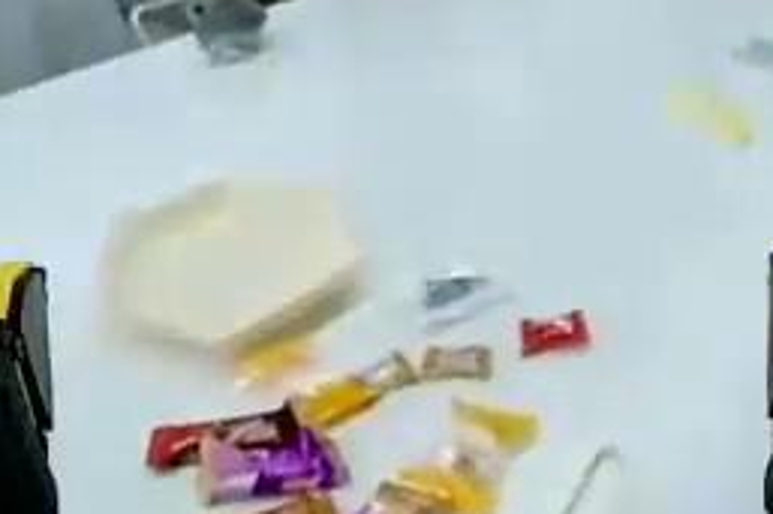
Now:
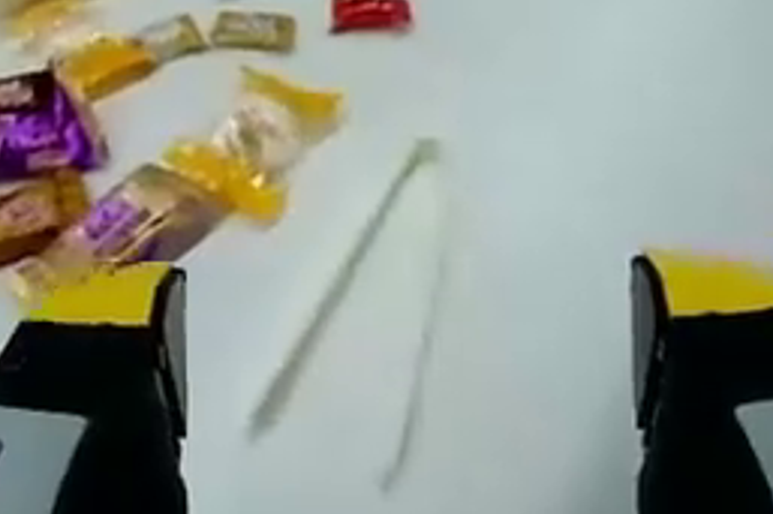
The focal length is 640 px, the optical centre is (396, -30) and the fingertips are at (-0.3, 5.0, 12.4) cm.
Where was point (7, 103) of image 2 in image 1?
[255, 439]
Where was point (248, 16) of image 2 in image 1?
[452, 351]
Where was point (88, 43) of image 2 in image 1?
[319, 387]
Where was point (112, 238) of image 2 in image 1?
out of view
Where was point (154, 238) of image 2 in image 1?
out of view
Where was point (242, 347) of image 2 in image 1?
out of view
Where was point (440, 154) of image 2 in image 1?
[618, 453]
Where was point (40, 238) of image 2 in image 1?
out of view
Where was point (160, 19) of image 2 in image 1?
[378, 358]
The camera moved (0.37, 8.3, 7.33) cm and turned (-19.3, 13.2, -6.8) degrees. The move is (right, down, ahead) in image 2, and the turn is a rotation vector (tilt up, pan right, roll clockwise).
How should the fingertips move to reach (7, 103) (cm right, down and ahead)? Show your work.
Same point in image 1: (255, 439)
Lens distortion: too large to triangulate
Depth: about 24.8 cm
Right of the camera: about -17.7 cm
Down from the camera: about 6.1 cm
Offset = (right, down, depth) - fingertips = (-17.7, 6.1, 24.8) - (-0.3, 5.0, 12.4) = (-17.4, 1.1, 12.4) cm
Between the fingers? no
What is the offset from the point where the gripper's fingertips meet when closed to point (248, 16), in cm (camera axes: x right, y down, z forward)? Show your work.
Same point in image 1: (452, 351)
Lens distortion: too large to triangulate
Depth: about 33.0 cm
Right of the camera: about -7.8 cm
Down from the camera: about 2.4 cm
Offset = (right, down, depth) - fingertips = (-7.8, 2.4, 33.0) - (-0.3, 5.0, 12.4) = (-7.5, -2.6, 20.6) cm
Between the fingers? no
